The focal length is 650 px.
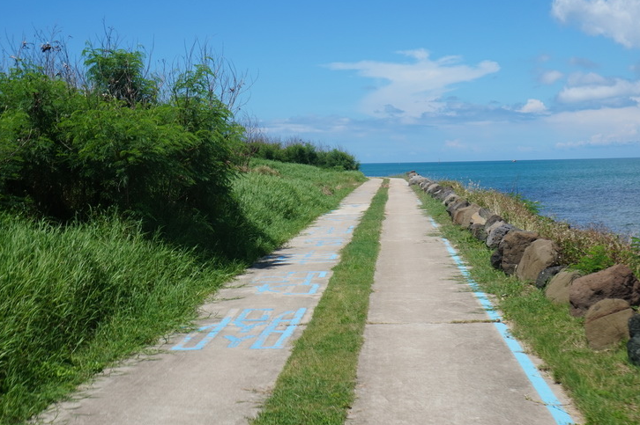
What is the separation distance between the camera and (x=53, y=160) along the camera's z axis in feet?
33.6

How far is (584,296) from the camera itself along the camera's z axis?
732cm

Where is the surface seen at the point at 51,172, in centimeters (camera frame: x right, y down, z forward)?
(-435, -64, 1050)

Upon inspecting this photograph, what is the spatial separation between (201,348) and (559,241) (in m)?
6.74

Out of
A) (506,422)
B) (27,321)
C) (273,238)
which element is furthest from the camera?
(273,238)

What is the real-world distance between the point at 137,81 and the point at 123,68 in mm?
540

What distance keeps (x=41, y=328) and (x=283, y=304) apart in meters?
3.47

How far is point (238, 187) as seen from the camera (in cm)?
1969

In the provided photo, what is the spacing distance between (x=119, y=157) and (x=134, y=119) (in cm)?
83

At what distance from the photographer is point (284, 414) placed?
4988mm

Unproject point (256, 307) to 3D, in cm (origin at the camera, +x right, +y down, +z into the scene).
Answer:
(-88, 131, 894)

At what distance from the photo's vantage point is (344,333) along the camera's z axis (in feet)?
23.9

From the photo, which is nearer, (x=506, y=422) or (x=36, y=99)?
(x=506, y=422)

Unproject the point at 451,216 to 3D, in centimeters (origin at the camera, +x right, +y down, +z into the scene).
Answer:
(413, 14, 2045)

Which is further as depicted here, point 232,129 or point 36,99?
point 232,129

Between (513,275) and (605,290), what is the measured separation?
3.05 m

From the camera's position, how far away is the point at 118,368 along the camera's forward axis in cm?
636

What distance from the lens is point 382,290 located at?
977 cm

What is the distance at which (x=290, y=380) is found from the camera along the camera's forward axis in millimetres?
5778

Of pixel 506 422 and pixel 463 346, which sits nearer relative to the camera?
pixel 506 422

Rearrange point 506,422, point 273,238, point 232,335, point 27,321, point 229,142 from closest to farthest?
point 506,422
point 27,321
point 232,335
point 229,142
point 273,238

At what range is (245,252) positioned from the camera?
43.2ft

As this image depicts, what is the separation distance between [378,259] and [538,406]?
309 inches
